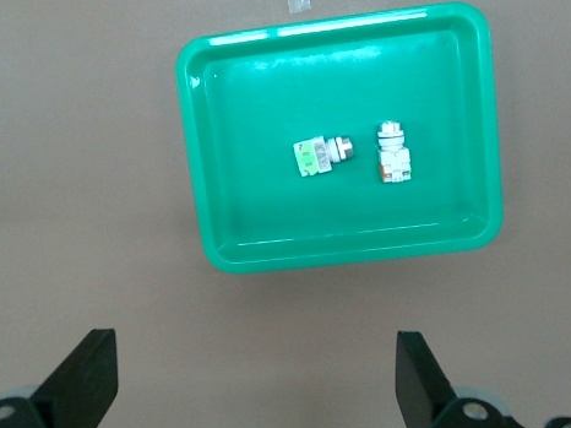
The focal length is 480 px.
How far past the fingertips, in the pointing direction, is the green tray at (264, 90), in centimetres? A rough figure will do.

Around 38 centimetres to go.

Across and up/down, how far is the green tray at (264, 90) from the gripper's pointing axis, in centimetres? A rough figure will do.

Go 2 centimetres left and 11 centimetres up.

